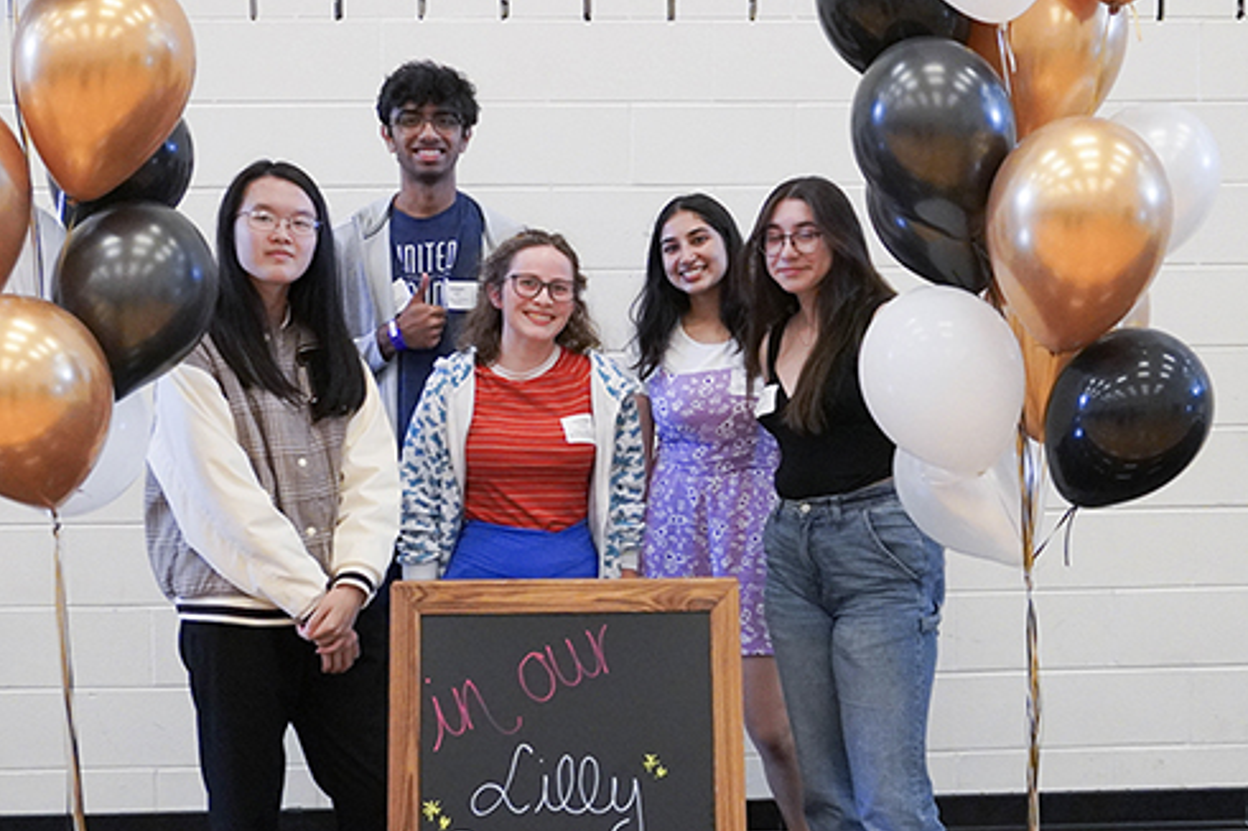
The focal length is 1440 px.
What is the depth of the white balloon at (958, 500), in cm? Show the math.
Edge pixels: (898, 496), (1021, 496)
Physical size: about 17.9 cm
Size in pixels = 1021 - 898 = 123 px
Depth = focal length * physical size / size in pixels = 1440 * 17.9 / 123 = 209.6 cm
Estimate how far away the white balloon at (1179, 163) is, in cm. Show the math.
Edge pixels: (1131, 105), (1189, 240)
Physical size: about 20.0 cm
Size in pixels = sqrt((1189 - 1131)^2 + (240 - 105)^2) = 147 px
Depth = focal length * physical size / size in pixels = 1440 * 20.0 / 147 = 195.9 cm
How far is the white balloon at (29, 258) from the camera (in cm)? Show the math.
Edge pixels: (55, 213), (24, 296)
Physical size: about 12.1 cm
Size in pixels = sqrt((55 - 24)^2 + (296 - 213)^2) = 89 px
Depth = focal length * physical size / size in pixels = 1440 * 12.1 / 89 = 195.8 cm
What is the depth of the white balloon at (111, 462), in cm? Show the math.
Edge pixels: (152, 383), (80, 516)
Physical size: about 21.0 cm
Size in pixels = sqrt((152 - 80)^2 + (516 - 383)^2) = 151 px
Depth = focal length * physical size / size in pixels = 1440 * 21.0 / 151 = 200.3 cm
